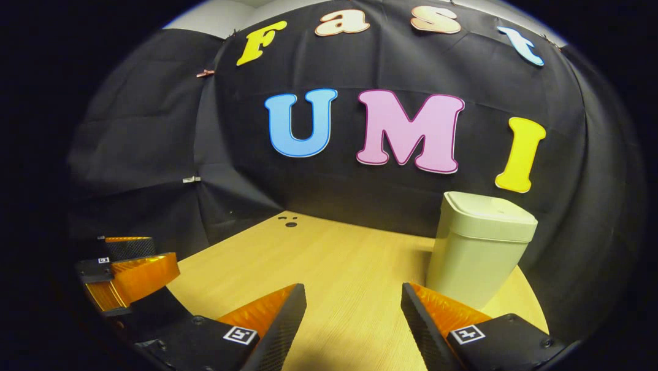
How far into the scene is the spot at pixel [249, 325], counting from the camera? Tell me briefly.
The depth of the spot at pixel [249, 325] is 0.073 m.
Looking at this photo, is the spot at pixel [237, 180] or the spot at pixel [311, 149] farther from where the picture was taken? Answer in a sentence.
Comparing the spot at pixel [237, 180] with the spot at pixel [311, 149], the object at greater depth is the spot at pixel [237, 180].
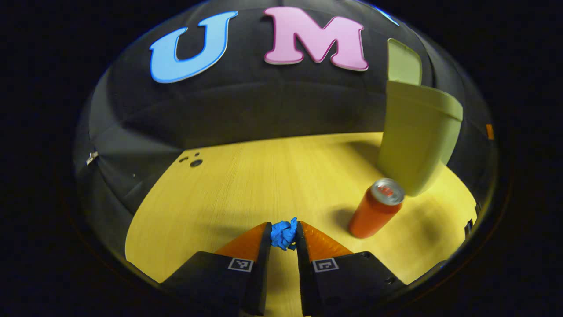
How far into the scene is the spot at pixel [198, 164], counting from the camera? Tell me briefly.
The depth of the spot at pixel [198, 164] is 0.437 m.
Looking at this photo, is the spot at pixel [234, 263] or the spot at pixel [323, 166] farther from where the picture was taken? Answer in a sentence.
Comparing the spot at pixel [234, 263] with the spot at pixel [323, 166], the object at greater depth is the spot at pixel [323, 166].
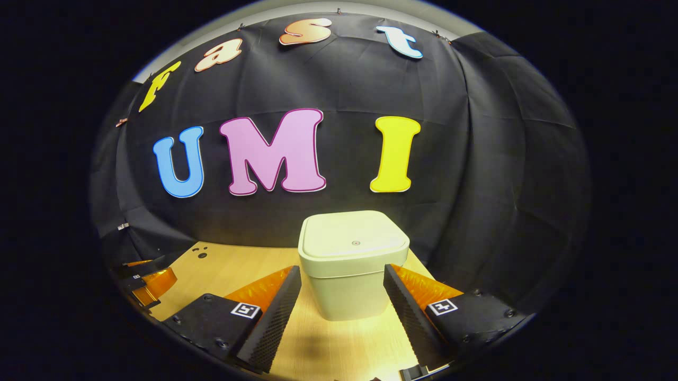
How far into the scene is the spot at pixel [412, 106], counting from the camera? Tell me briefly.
The depth of the spot at pixel [412, 106] is 0.466 m.
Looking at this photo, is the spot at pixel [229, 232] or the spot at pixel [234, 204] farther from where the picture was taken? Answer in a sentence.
Comparing the spot at pixel [229, 232] with the spot at pixel [234, 204], the object at greater depth is the spot at pixel [229, 232].
